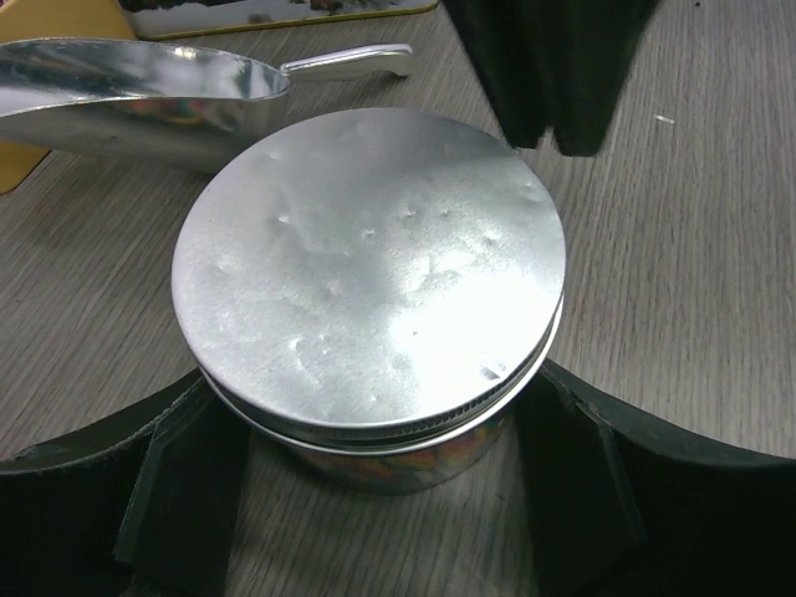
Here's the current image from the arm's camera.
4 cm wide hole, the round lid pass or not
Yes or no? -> No
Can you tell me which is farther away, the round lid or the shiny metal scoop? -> shiny metal scoop
